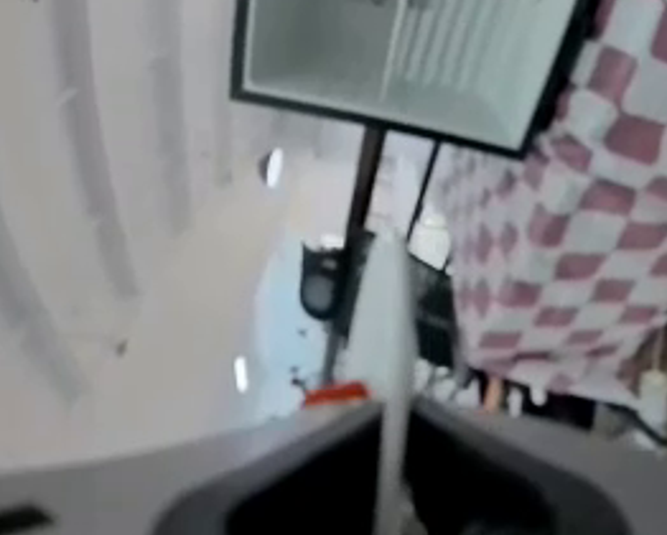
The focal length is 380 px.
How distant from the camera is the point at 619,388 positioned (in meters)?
0.699

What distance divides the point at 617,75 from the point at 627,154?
0.104 meters

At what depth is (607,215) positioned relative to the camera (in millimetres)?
457

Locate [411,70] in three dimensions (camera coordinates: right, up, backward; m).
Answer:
(0.139, 0.369, -0.646)

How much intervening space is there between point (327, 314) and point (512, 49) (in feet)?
3.594

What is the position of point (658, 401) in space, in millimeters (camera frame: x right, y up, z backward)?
(944, -434, -885)

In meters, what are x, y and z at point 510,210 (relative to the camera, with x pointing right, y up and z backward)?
(0.307, 0.096, -0.614)

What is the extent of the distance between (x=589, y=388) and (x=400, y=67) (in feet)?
2.504

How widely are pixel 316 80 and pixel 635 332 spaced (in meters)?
0.775

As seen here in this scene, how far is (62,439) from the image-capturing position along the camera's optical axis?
3.002m

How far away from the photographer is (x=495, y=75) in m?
0.588

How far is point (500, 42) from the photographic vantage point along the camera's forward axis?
57.6 centimetres

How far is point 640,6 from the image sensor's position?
0.287 m

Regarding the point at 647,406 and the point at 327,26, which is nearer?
the point at 327,26

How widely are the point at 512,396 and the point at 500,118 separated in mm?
718

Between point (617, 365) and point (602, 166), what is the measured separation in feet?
1.863

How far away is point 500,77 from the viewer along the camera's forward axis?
1.863 ft

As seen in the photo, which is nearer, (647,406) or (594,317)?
(594,317)

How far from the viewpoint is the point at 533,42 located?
1.503ft

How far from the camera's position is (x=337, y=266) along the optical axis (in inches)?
52.64
